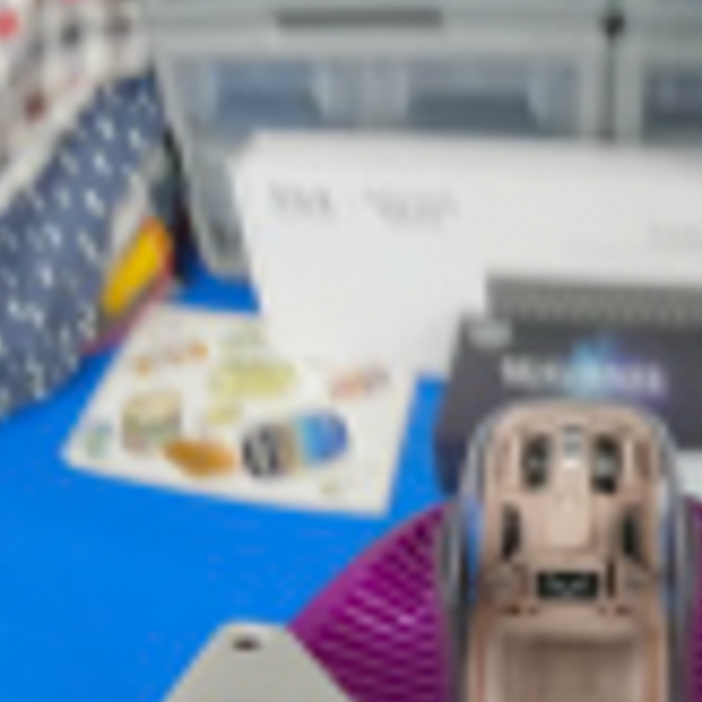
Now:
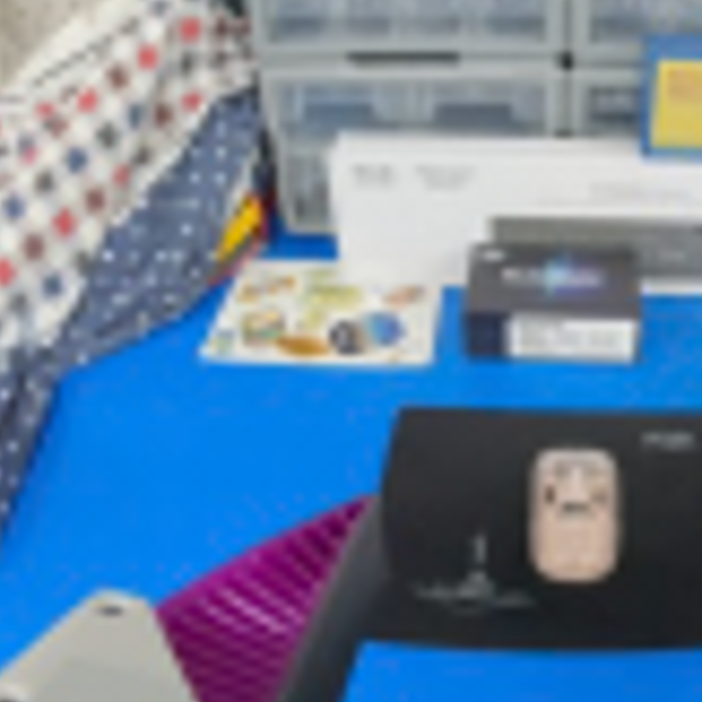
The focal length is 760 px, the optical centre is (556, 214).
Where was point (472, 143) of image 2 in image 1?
[460, 154]
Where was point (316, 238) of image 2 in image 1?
[242, 284]
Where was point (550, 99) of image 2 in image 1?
[587, 86]
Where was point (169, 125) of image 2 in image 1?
[38, 122]
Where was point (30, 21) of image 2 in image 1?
out of view
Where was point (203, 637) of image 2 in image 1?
on the gripper
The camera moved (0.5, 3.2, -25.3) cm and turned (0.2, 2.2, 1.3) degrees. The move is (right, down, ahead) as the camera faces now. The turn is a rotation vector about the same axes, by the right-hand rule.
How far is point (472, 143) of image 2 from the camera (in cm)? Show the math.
Same point in image 1: (460, 154)
Lens distortion: small
Corrected for the turn = (460, 154) rotated by (-0.2, -2.2, -1.3) degrees = (429, 159)
Shift in x = 429 - 472 = -43 px
Pixels from centre = 429 - 556 = -127 px
Depth = (focal length * move right - pixels from centre * move ahead) / shift = (760 * 0.5 - (-127) * (-25.3)) / (-43) = (380 - 3213.1) / (-43) = -2833.1 / (-43) = 65.9 cm
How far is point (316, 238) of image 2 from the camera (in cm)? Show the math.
Same point in image 1: (242, 284)
Lens distortion: too large to triangulate
Depth by eye ≈ 77.8 cm
